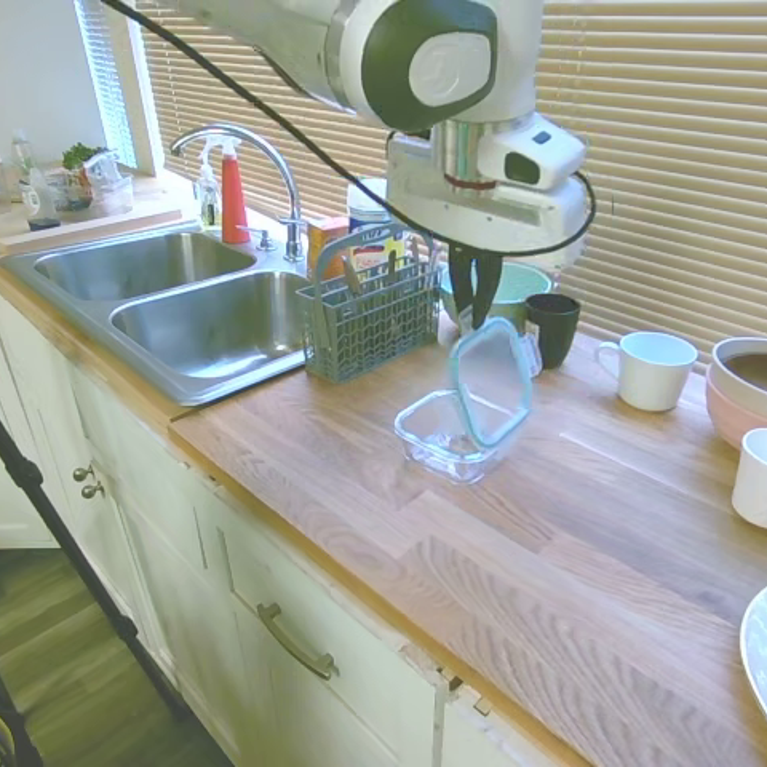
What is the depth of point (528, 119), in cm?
49.6
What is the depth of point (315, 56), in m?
0.442
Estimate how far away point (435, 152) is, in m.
0.528
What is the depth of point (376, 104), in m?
0.418
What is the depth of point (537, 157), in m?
0.482
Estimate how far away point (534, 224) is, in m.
0.529
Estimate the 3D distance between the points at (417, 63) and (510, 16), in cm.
9.2
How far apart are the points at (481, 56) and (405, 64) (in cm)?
6.1
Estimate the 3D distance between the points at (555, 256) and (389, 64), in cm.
21.6
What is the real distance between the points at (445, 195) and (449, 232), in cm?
3.5
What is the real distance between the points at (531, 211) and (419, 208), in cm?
11.9
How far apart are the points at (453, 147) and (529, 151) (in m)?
0.063
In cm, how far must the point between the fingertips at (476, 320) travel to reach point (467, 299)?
3.3
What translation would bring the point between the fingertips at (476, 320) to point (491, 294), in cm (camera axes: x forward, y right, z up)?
-3.1, 1.1, 2.3
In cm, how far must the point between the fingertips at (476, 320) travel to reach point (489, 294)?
4.2
